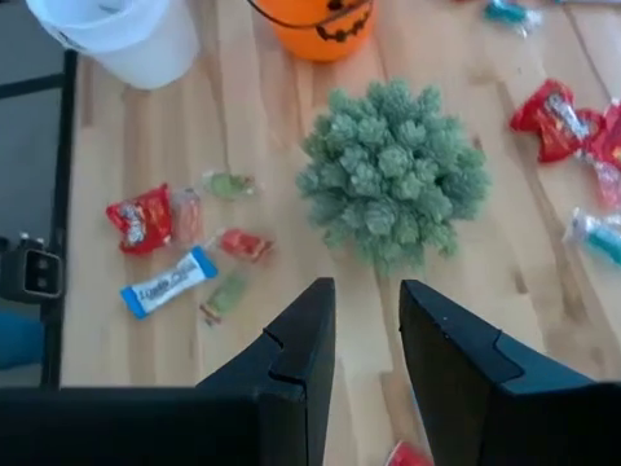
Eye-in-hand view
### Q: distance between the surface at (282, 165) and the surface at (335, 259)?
About 12.0 cm

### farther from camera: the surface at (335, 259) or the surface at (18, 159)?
The surface at (18, 159)

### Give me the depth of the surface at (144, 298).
About 41.8 cm

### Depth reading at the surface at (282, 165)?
About 45.3 cm

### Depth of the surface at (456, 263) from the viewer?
About 38.6 cm

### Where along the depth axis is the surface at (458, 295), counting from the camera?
About 37.7 cm

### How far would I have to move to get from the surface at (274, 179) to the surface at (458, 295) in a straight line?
About 21.8 cm

